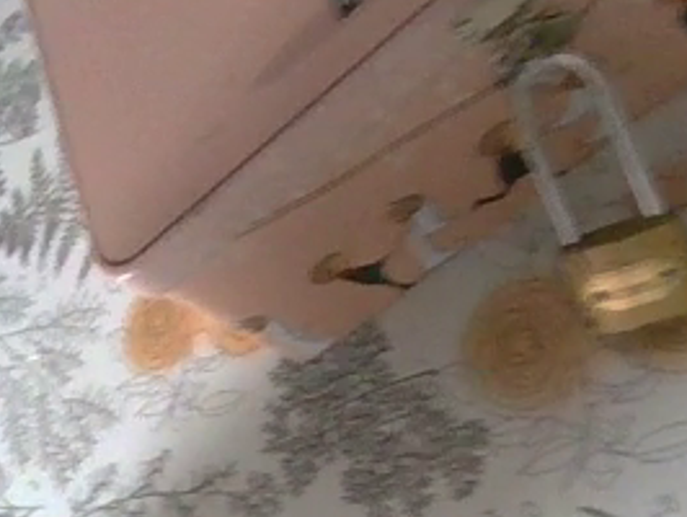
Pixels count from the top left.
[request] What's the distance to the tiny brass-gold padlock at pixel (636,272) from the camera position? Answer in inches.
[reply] The camera is 9.7 inches from the tiny brass-gold padlock at pixel (636,272).
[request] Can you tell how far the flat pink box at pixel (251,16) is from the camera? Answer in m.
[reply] Roughly 0.268 metres from the viewpoint.
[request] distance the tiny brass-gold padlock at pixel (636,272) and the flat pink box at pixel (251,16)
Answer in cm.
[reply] About 11.9 centimetres.
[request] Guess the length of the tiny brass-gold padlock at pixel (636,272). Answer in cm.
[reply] Maybe 7.1 centimetres.
